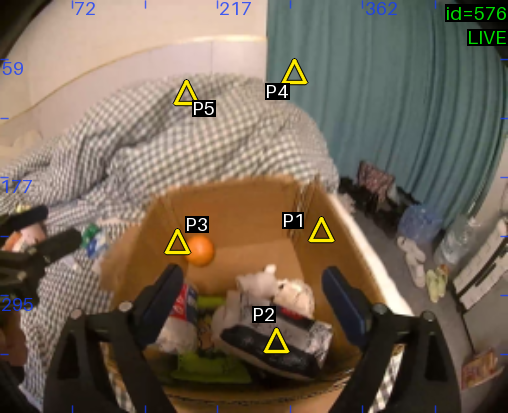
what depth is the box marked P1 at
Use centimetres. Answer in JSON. {"result_cm": 26.9}
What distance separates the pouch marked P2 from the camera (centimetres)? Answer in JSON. {"result_cm": 16.0}
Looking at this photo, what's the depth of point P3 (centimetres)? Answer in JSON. {"result_cm": 32.2}
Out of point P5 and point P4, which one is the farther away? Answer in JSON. {"result": "point P4"}
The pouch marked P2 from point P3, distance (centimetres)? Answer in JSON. {"result_cm": 23.6}
